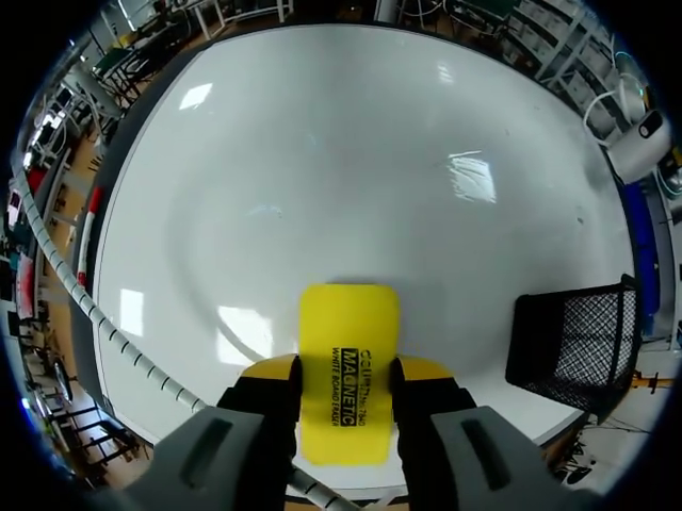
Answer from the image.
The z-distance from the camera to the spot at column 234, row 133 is 6 in.
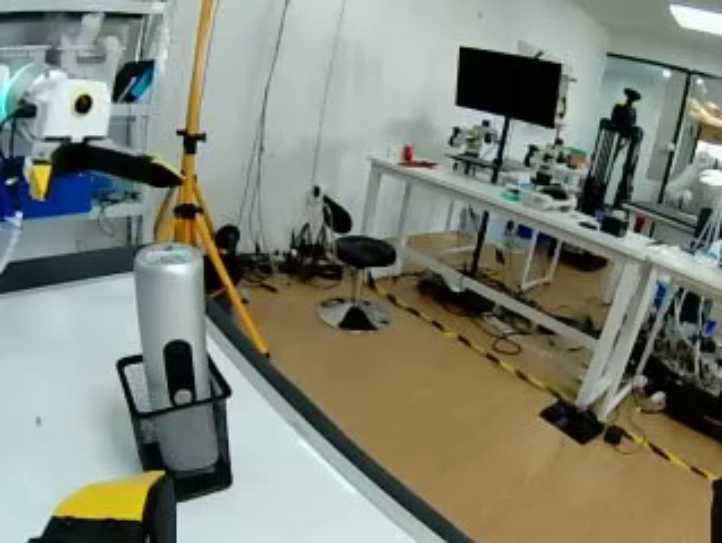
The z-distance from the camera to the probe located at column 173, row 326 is 12 in.
